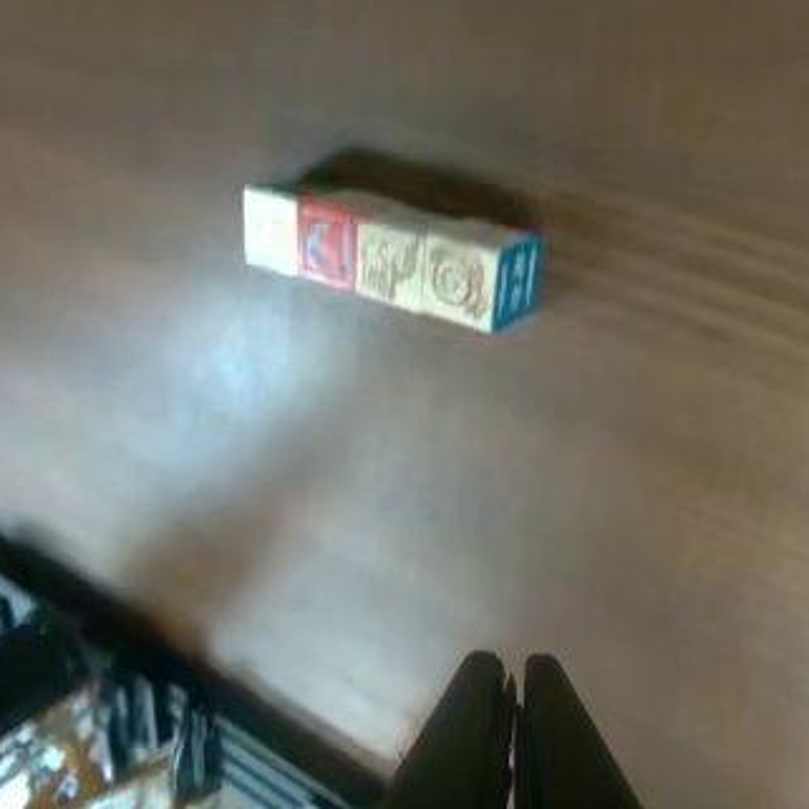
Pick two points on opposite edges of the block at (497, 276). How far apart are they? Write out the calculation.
Physical size ≈ 4.2 cm
Edges: (425, 273), (538, 278)
Size in pixels = √((538 − 425)² + (278 − 273)²) = 113 px
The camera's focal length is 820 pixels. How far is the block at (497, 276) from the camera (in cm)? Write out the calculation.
Distance from the camera = focal length × physical size / size in pixels = 820 × 4.2 / 113 = 30.5 cm
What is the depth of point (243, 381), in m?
0.412
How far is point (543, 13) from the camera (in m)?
0.274
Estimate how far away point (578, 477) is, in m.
0.326
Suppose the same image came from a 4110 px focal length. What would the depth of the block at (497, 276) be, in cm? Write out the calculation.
Distance from the camera = focal length × physical size / size in pixels = 4110 × 4.2 / 113 = 152.8 cm
